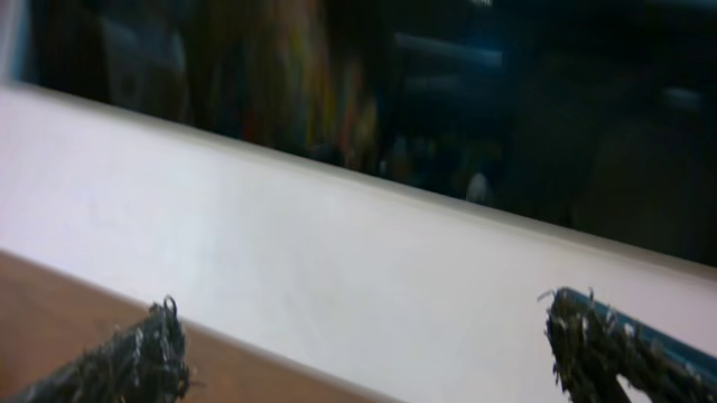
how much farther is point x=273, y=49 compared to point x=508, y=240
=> About 12.7 centimetres
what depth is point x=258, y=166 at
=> About 70.3 centimetres
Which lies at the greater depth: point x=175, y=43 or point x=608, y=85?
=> Point x=175, y=43
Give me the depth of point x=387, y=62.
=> About 70.6 centimetres
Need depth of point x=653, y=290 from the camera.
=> About 58.5 centimetres
